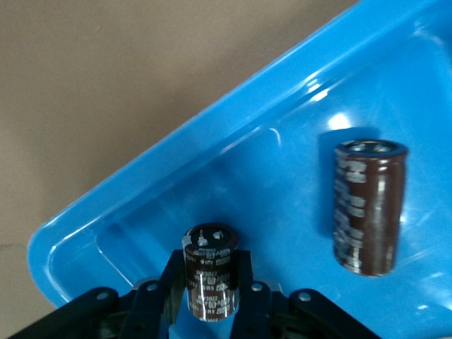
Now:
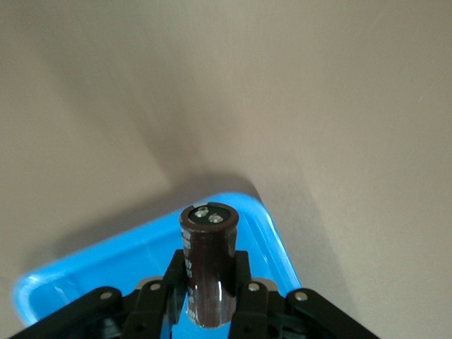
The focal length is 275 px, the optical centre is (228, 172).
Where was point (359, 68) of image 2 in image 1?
out of view
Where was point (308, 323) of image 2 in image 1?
on the gripper
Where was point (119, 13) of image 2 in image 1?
out of view
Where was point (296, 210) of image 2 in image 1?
out of view
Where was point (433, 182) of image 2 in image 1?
out of view
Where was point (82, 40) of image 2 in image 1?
out of view
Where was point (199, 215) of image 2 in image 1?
moved
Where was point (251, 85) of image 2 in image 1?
out of view
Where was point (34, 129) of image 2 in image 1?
out of view
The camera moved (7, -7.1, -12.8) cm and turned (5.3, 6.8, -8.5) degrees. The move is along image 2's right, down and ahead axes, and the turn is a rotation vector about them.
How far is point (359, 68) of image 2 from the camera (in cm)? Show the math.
Match in image 1: out of view, so can't triangulate
Depth by eye ≈ 22.7 cm
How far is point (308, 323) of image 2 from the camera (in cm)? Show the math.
Match in image 1: it moves with the camera, so can't triangulate
Depth by eye ≈ 9.9 cm
